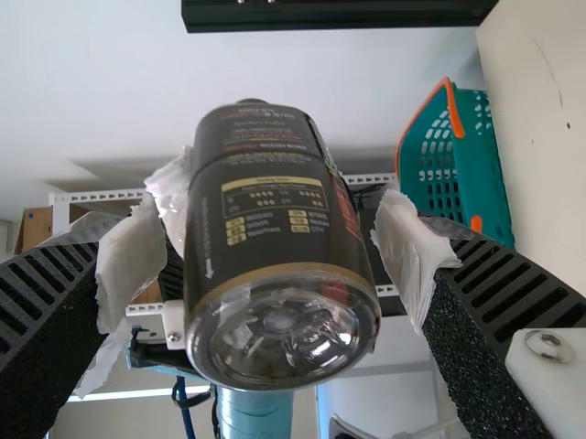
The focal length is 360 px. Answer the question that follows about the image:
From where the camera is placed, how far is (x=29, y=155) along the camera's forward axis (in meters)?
1.027

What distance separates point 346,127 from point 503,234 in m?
0.571

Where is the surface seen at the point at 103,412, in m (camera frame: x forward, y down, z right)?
(2.140, 1.162, -1.143)

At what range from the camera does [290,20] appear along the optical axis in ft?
1.691

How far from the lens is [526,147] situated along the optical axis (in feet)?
1.588

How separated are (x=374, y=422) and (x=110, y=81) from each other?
2451mm

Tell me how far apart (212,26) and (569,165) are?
49.6 cm

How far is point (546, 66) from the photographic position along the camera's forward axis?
1.441 ft

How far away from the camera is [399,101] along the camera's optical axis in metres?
0.868

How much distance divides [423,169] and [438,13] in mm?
350

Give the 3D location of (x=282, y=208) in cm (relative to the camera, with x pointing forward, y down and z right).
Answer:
(10.1, -0.3, -0.3)

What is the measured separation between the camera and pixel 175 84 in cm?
74.7

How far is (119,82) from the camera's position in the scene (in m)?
0.727

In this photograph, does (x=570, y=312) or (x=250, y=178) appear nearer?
(x=570, y=312)

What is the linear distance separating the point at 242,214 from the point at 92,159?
1.186 m

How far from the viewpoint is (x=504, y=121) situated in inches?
20.54

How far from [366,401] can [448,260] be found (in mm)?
2612

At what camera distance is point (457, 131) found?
1.801 ft

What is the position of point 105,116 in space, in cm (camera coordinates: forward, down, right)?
(85.6, -24.7, -45.2)

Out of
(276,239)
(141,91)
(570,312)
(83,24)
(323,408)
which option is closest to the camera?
(570,312)

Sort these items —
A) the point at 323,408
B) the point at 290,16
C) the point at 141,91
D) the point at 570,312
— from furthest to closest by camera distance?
1. the point at 323,408
2. the point at 141,91
3. the point at 290,16
4. the point at 570,312

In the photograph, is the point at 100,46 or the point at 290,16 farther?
the point at 100,46

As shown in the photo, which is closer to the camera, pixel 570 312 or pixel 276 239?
pixel 570 312
